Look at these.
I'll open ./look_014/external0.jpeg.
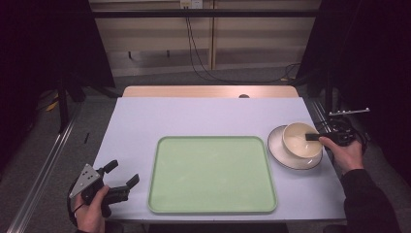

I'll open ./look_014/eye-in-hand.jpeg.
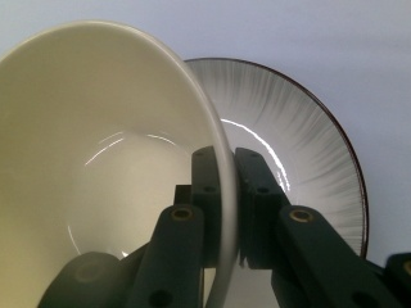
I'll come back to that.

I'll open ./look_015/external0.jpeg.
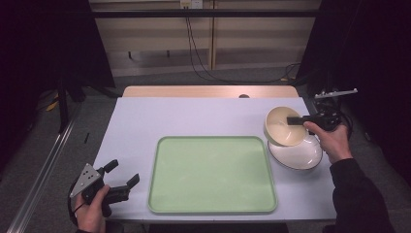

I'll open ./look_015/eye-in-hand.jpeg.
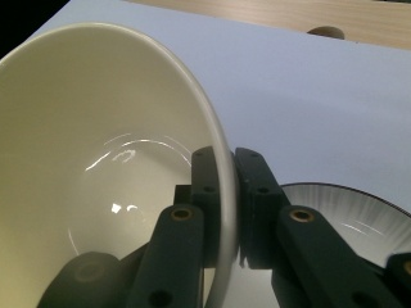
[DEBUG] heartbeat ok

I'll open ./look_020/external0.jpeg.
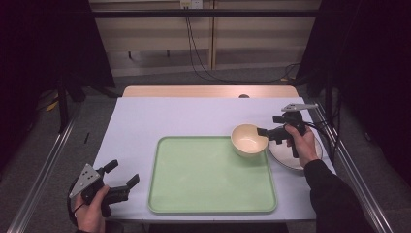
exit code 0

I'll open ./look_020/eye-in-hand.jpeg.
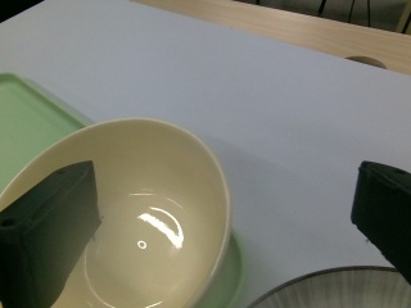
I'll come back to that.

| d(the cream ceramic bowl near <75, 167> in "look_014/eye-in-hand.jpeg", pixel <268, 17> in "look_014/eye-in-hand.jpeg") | 7.0 inches |
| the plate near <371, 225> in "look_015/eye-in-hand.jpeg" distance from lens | 7.7 inches |
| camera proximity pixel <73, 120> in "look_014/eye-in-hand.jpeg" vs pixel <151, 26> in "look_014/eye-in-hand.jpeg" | Pixel <73, 120> in "look_014/eye-in-hand.jpeg" |
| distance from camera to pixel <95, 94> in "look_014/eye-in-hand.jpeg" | 5.2 inches |
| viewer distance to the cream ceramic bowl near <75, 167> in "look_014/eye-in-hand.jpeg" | 6.3 inches |
